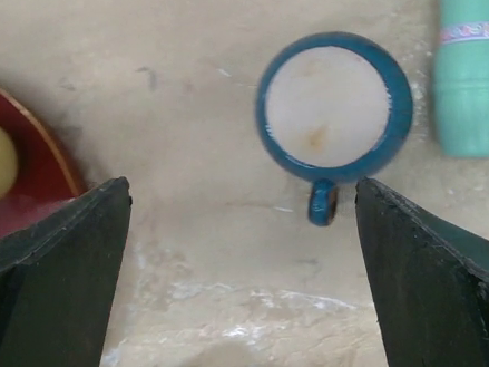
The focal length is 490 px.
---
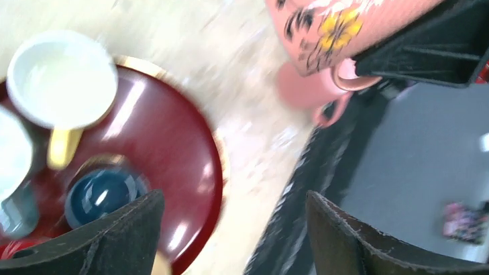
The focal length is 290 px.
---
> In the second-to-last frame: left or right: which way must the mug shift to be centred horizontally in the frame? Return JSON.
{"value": "left"}
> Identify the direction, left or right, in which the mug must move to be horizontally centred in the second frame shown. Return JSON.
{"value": "right"}
